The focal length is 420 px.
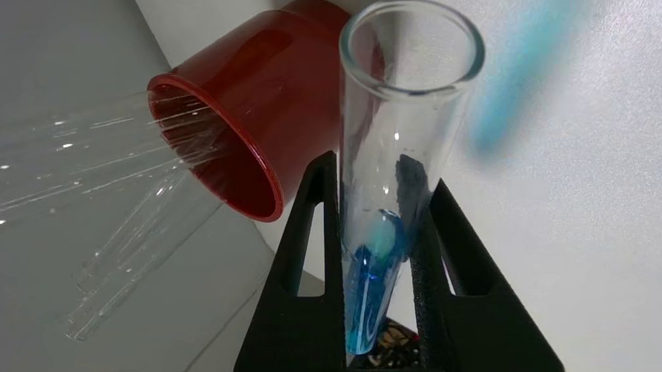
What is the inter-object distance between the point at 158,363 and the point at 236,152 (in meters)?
0.36

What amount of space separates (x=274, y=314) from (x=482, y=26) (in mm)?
146

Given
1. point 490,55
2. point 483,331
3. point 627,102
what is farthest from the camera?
point 490,55

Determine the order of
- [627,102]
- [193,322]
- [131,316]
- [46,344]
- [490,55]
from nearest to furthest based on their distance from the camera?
[627,102]
[490,55]
[46,344]
[131,316]
[193,322]

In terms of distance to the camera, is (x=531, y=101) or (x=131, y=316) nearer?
(x=531, y=101)

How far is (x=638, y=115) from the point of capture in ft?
0.51

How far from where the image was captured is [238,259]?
20.41 inches

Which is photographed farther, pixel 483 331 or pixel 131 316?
pixel 131 316

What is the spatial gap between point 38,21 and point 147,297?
0.27 m

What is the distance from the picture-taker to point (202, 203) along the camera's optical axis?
449mm

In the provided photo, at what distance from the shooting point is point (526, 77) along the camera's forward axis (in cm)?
17.2

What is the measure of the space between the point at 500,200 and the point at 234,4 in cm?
19.5

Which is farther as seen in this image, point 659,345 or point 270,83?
point 659,345

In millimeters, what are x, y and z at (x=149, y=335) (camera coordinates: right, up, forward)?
(-194, -159, 451)

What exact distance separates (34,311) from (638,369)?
1.462 feet

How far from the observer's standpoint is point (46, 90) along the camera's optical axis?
310mm

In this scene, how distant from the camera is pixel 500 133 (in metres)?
0.20

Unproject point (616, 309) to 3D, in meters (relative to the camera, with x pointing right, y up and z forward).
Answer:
(0.158, -0.068, 0.229)

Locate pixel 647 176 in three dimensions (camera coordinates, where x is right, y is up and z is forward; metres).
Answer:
(0.128, 0.004, 0.167)

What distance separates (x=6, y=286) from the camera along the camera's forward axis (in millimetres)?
331

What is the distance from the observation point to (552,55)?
159mm

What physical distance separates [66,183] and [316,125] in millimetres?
262

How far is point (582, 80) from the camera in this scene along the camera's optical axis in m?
0.16
